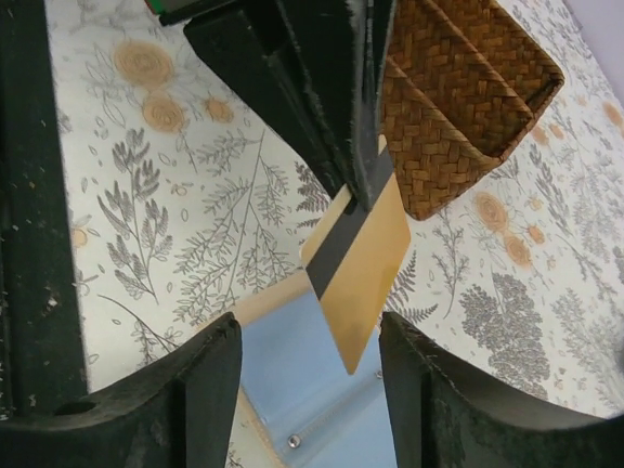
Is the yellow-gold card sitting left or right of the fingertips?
Right
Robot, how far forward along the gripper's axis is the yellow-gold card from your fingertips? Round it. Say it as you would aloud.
Three centimetres
